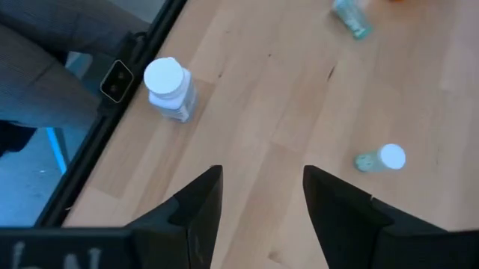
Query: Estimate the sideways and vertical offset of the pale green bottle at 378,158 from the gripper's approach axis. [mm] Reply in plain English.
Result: Aligning the claw with the pale green bottle at 378,158 in gripper coordinates takes 135 millimeters to the right and 58 millimeters down.
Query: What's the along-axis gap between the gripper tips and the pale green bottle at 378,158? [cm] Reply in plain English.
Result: Depth-wise, along the approach, the pale green bottle at 378,158 lies in front of the fingers by 13.2 centimeters.
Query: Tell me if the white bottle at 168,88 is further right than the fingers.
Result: no
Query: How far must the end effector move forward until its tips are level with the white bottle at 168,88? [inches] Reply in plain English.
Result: Looking down the gripper's axis, the fingertips are behind the white bottle at 168,88 by 5.6 inches.
